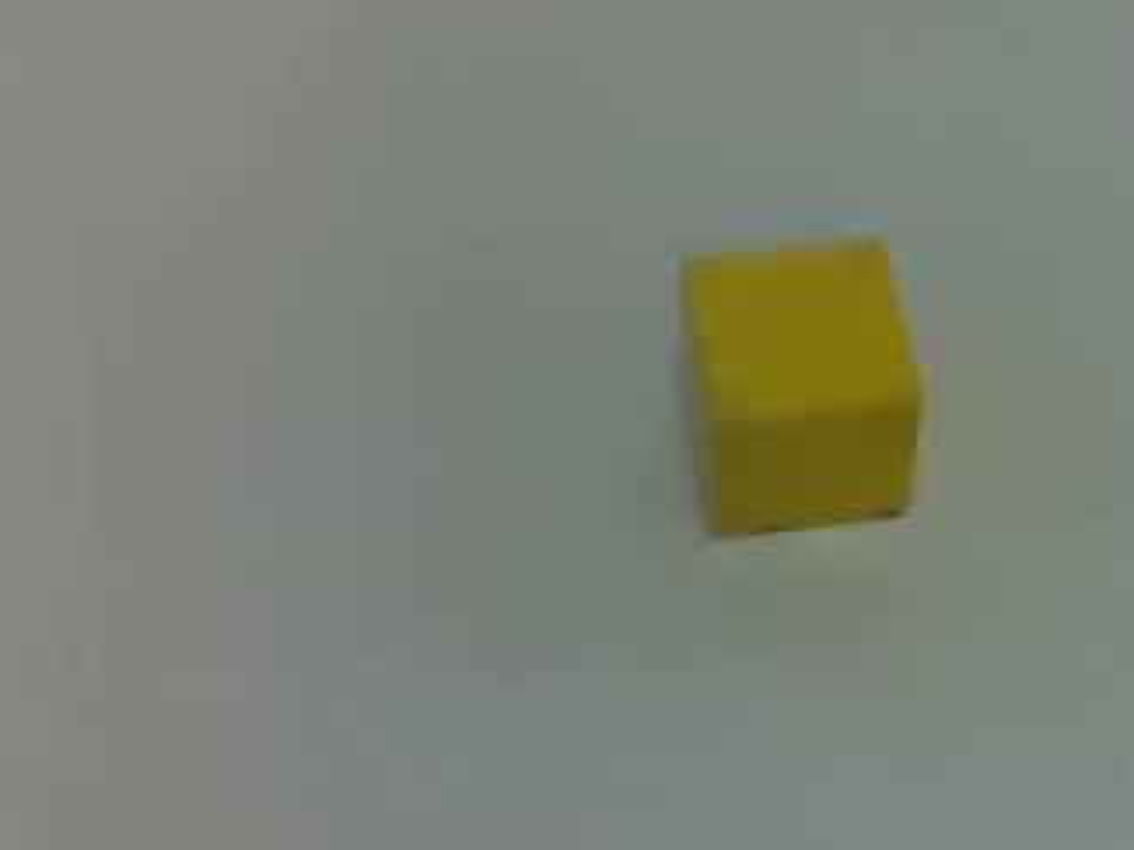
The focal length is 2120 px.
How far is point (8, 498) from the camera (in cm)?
41.2
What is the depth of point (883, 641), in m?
0.403
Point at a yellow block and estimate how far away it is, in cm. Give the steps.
Location: (803, 379)
Endpoints: (792, 249), (818, 528)
Size in pixels = √((818 − 792)² + (528 − 249)²) = 280 px
Real size ≈ 5.4 cm
Distance from the camera = focal length × real size ÷ size in pixels = 2120 × 5.4 ÷ 280 = 40.9 cm
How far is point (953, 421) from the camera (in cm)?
43.2
